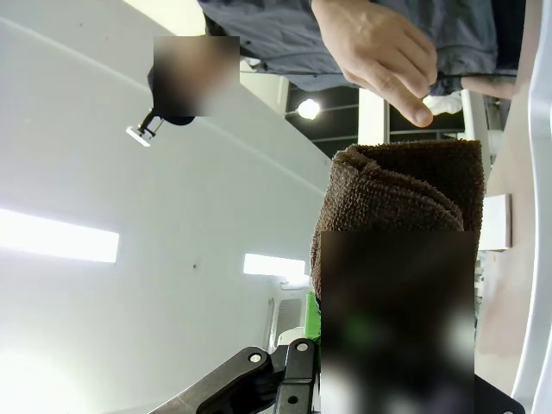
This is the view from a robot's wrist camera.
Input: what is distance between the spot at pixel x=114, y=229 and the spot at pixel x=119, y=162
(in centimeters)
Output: About 37 centimetres.
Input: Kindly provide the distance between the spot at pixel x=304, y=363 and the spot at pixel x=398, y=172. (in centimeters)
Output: About 8 centimetres.
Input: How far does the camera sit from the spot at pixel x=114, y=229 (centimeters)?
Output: About 157 centimetres.
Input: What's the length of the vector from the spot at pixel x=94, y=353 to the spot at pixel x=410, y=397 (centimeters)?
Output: About 178 centimetres.
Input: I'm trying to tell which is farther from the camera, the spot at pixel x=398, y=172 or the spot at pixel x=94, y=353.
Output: The spot at pixel x=94, y=353.
